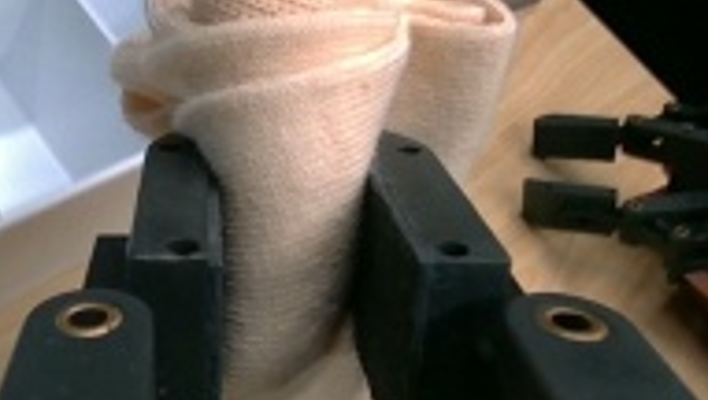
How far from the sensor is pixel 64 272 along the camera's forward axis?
0.234 m

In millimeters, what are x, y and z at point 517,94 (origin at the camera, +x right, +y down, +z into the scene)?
(88, -59, 466)

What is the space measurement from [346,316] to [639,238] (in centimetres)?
29.9

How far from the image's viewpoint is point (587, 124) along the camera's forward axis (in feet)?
1.375

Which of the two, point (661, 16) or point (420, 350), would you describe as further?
point (661, 16)

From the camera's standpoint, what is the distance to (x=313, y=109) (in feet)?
0.279

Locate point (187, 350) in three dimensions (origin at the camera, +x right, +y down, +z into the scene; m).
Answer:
(-0.015, 0.013, 0.072)

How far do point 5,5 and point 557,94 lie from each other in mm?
349

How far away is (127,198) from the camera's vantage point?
0.641ft

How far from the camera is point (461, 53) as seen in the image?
101 mm

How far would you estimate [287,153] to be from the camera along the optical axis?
0.280 feet

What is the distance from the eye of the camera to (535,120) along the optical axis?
42.7cm

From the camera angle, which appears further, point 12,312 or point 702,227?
point 702,227

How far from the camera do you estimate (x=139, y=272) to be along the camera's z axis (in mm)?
69

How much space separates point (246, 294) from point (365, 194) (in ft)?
0.058

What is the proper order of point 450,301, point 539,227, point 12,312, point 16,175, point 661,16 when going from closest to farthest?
point 450,301 < point 12,312 < point 16,175 < point 539,227 < point 661,16

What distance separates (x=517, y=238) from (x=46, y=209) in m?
0.269

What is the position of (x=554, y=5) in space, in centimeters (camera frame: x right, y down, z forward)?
(13.2, -13.2, 56.8)

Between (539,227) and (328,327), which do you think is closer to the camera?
(328,327)

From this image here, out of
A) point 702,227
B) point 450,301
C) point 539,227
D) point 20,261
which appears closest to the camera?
point 450,301

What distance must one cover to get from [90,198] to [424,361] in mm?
115

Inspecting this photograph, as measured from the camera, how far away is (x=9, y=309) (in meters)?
0.219
